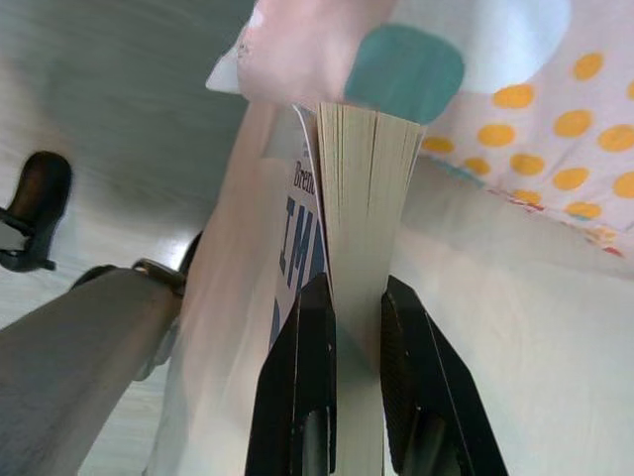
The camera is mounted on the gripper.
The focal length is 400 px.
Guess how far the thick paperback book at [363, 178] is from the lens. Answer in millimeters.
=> 90 mm
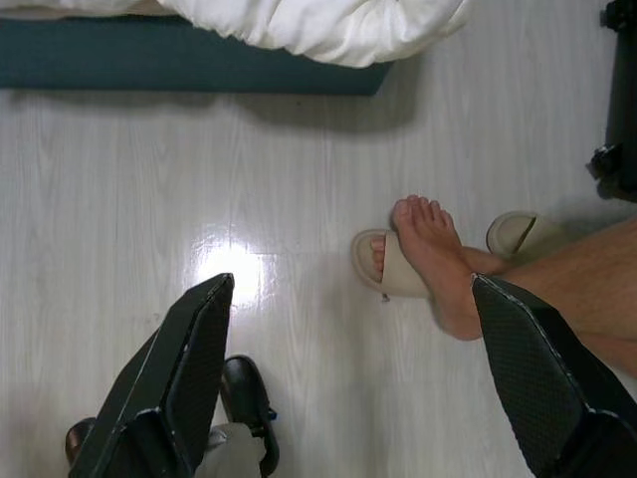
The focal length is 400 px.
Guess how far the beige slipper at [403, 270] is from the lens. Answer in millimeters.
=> 628 mm
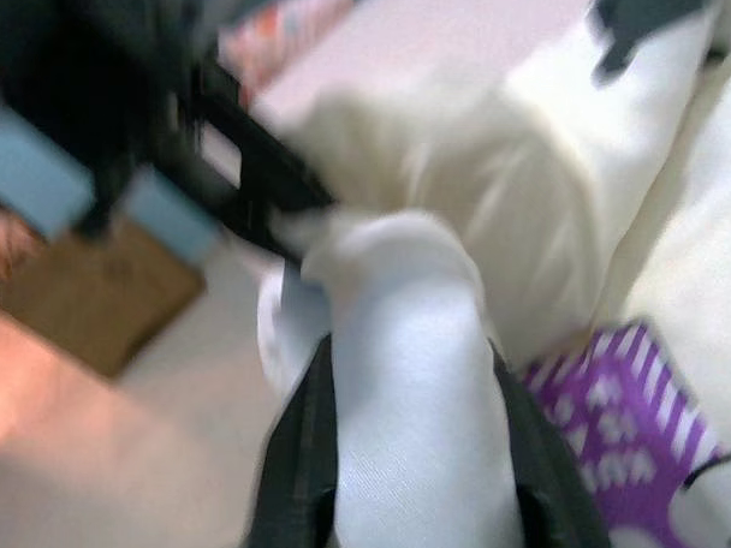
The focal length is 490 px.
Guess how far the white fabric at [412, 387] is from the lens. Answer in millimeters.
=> 66 mm
